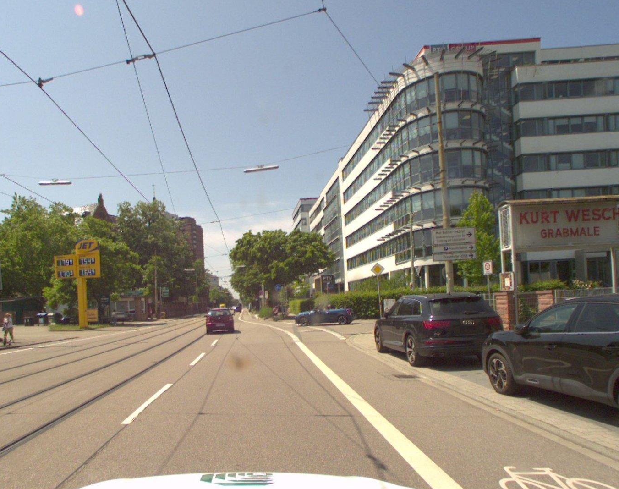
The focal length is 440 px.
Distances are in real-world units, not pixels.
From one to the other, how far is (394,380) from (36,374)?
901 centimetres

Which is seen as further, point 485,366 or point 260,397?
point 485,366

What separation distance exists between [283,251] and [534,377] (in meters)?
36.6

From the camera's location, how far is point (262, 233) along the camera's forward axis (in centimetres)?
4905

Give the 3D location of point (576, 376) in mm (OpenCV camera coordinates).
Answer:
(3234, 1654, 6034)

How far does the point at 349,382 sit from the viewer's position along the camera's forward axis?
8972mm

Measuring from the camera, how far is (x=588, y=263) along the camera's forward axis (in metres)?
41.7

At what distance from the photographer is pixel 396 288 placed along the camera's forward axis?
36.0m

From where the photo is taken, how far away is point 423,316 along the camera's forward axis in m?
10.8

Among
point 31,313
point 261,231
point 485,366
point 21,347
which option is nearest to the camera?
point 485,366

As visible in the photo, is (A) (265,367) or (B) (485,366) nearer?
(B) (485,366)

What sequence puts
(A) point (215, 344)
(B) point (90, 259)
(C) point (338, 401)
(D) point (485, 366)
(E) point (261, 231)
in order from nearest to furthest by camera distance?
1. (C) point (338, 401)
2. (D) point (485, 366)
3. (A) point (215, 344)
4. (B) point (90, 259)
5. (E) point (261, 231)

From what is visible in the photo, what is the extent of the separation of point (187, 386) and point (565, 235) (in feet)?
48.8

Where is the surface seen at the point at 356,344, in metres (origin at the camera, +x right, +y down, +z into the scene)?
(1.63, 3.67, 16.64)

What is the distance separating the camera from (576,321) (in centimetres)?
629

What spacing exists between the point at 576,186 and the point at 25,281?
61160 mm

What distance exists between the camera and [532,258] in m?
42.7

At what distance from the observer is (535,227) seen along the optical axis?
17.8 meters

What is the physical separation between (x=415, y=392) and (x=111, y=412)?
5.20 metres

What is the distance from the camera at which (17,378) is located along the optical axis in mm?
9761

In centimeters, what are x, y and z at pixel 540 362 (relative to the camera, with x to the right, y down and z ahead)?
(311, 164, 665)

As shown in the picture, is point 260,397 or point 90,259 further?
point 90,259

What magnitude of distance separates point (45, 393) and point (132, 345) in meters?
12.0
